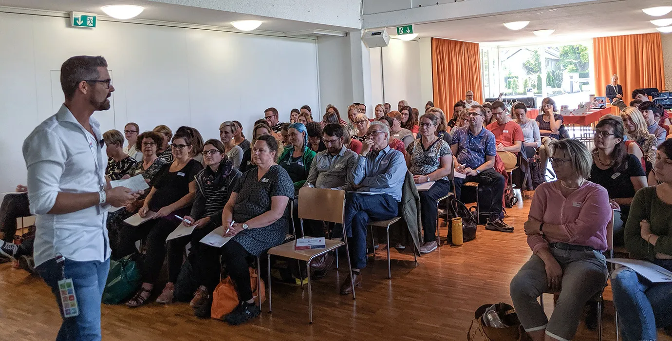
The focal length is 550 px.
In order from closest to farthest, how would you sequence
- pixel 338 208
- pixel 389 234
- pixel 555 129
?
pixel 338 208 → pixel 389 234 → pixel 555 129

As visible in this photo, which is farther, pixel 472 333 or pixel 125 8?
pixel 125 8

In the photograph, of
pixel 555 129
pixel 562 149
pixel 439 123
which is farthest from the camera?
pixel 555 129

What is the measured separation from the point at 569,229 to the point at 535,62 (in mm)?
16316

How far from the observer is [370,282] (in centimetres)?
412

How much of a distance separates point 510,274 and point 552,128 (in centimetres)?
442

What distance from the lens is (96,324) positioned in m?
1.90

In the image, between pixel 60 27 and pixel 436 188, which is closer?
pixel 436 188

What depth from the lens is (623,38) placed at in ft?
50.9

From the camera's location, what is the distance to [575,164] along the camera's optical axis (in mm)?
2727

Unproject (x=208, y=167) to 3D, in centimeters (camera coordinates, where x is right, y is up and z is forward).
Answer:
(-97, 2, 414)

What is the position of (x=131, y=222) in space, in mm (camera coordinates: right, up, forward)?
(-1574, -399, 4203)

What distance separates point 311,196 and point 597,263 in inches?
76.7

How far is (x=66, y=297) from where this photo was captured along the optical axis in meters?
1.79

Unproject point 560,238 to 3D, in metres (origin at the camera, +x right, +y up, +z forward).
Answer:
(1.13, -0.34, 2.76)

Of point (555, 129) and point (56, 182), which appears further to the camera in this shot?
point (555, 129)

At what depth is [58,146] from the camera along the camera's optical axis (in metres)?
1.74

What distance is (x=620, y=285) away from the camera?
2463 millimetres

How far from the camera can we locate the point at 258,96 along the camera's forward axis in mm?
9570

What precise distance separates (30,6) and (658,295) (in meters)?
6.85

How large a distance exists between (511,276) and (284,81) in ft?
22.4

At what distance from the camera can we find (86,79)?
1.85 m

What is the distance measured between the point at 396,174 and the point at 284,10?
16.0 ft
